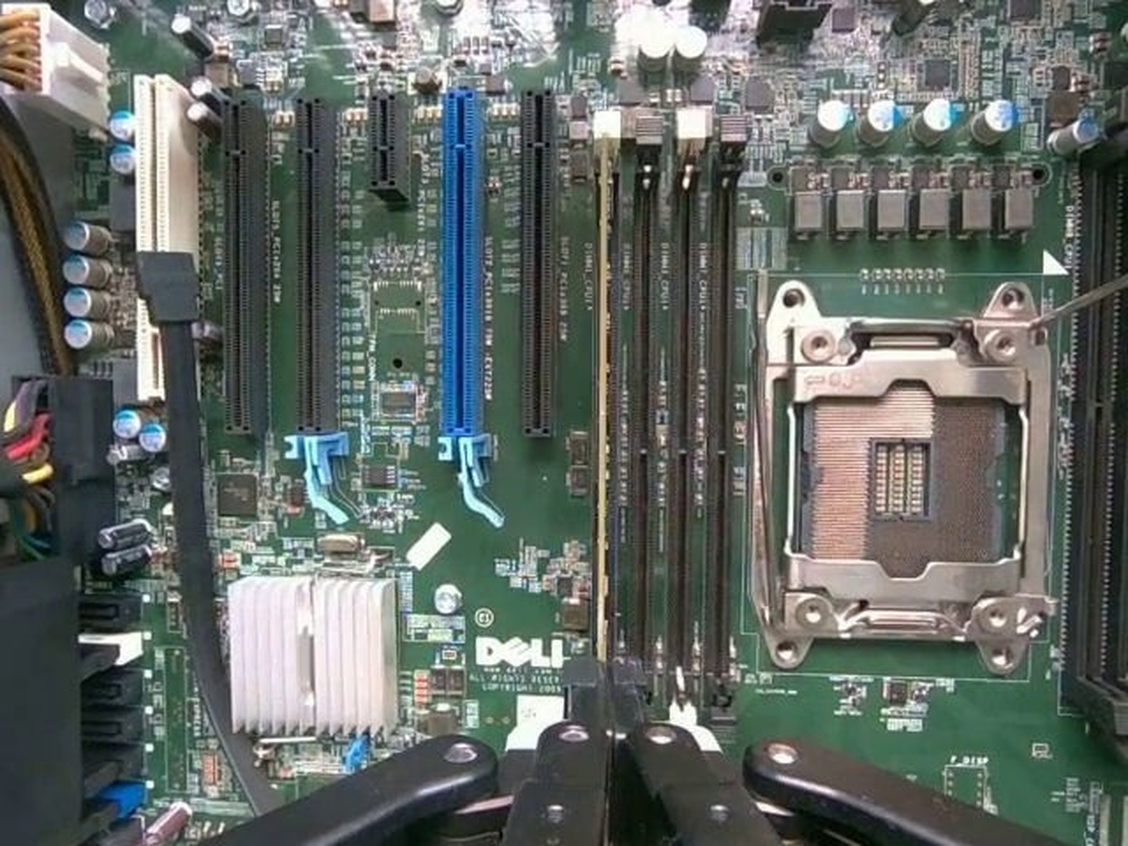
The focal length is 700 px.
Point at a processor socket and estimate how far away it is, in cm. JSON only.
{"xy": [903, 439], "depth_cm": 18.0}
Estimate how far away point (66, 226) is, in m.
0.190
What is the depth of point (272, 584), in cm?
19.0
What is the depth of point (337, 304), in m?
0.193
